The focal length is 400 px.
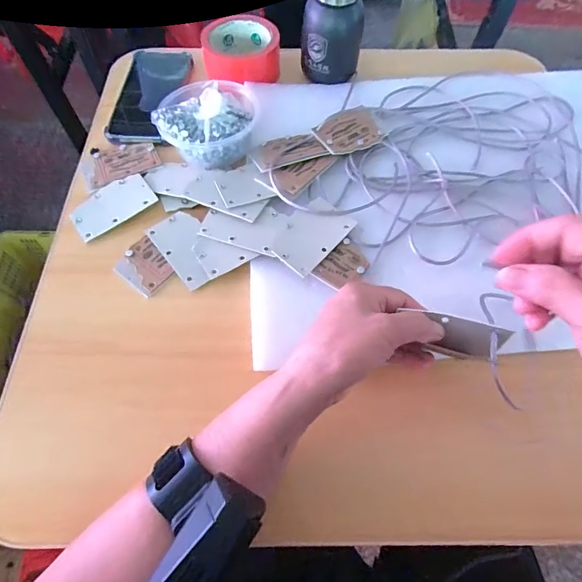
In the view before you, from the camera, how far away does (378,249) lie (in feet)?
1.273

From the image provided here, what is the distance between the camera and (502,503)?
30.4 cm

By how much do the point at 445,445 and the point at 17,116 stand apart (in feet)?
6.088

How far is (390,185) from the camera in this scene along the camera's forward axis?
1.365 ft

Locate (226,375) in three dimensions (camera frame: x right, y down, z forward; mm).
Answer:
(-56, 73, 343)

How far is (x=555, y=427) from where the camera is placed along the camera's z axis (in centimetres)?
30.8

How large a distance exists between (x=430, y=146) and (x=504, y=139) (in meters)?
0.092

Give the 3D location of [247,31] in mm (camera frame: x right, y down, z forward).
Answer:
(-59, -348, 533)

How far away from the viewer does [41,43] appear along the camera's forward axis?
78.5 centimetres

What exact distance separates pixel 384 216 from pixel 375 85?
210 millimetres

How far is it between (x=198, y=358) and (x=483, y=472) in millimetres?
252

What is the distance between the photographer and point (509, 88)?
50.4 centimetres

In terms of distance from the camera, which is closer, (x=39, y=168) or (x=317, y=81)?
(x=317, y=81)

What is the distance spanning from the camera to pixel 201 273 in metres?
0.377

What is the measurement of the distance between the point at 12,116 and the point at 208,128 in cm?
154.5

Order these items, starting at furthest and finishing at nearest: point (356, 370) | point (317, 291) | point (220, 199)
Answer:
point (220, 199), point (317, 291), point (356, 370)

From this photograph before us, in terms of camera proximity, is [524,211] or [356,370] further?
[524,211]

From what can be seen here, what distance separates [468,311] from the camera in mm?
356

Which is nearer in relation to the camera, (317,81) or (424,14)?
(317,81)

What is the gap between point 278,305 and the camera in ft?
1.181

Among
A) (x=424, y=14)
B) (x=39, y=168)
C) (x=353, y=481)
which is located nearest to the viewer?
(x=353, y=481)

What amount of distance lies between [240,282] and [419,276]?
170mm

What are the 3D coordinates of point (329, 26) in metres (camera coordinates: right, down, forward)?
(0.045, -0.310, 0.466)
